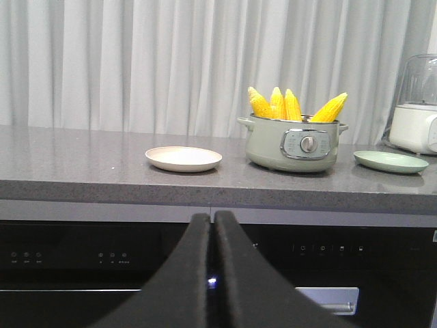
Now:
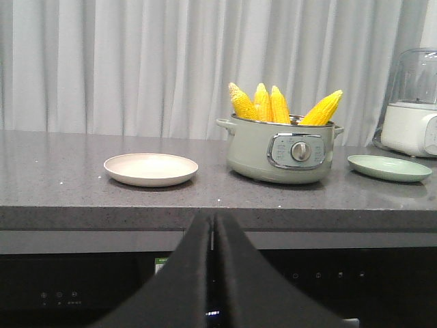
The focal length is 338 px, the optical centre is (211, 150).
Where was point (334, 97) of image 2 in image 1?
[339, 99]
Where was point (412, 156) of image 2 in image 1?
[417, 154]
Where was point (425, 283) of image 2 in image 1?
[418, 259]
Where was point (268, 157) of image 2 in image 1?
[281, 149]
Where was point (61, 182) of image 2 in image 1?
[112, 167]
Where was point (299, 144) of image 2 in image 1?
[307, 138]
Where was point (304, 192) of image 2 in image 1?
[312, 179]
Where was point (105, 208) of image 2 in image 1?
[150, 186]
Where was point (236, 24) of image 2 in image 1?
[255, 34]
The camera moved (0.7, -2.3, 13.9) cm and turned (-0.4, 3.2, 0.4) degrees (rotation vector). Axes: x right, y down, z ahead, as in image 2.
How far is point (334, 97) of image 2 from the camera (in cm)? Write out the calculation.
In image 1: (339, 99)
Lens distortion: small
Corrected for the turn = (339, 99) rotated by (0.4, -3.2, -0.4) degrees = (318, 97)
Shift in x = 318 − 334 = -16 px
Pixels from centre = 318 − 211 = 107 px
Depth = (focal length × move right − pixels from centre × move ahead) / shift = (338 × 0.7 − 107 × 13.9) / (-16) = (236.6 − 1487.3) / (-16) = -1250.7 / (-16) = 78.2 cm
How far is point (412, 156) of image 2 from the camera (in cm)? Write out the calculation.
In image 1: (417, 154)
Lens distortion: small
Corrected for the turn = (417, 154) rotated by (0.4, -3.2, -0.4) degrees = (392, 150)
Shift in x = 392 − 412 = -20 px
Pixels from centre = 392 − 211 = 181 px
Depth = (focal length × move right − pixels from centre × move ahead) / shift = (338 × 0.7 − 181 × 13.9) / (-20) = (236.6 − 2515.9) / (-20) = -2279.3 / (-20) = 114.0 cm
